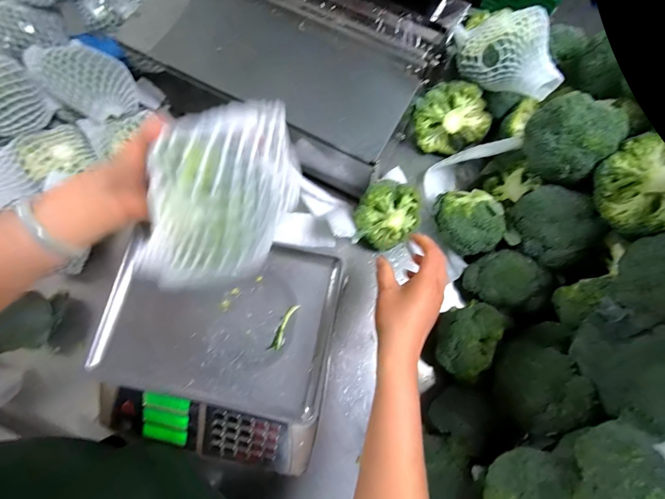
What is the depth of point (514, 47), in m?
0.501
